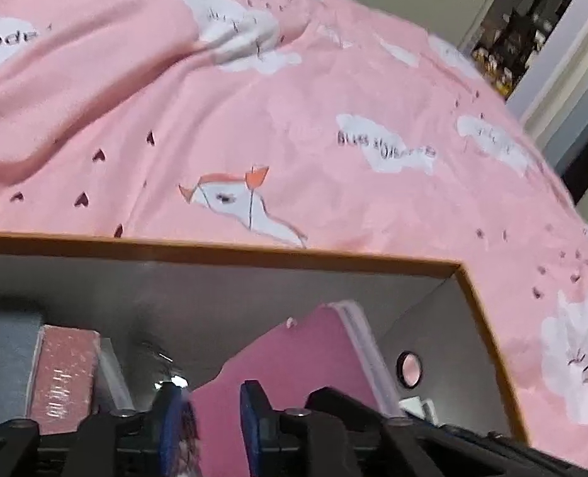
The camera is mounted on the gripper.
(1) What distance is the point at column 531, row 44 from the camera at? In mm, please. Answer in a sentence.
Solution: The range from the camera to the point at column 531, row 44 is 3874 millimetres.
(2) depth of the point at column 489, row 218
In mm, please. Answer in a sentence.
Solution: The camera sees the point at column 489, row 218 at a depth of 595 millimetres.
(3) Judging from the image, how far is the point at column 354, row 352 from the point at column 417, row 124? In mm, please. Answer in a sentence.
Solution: The estimated distance from the point at column 417, row 124 to the point at column 354, row 352 is 625 millimetres.
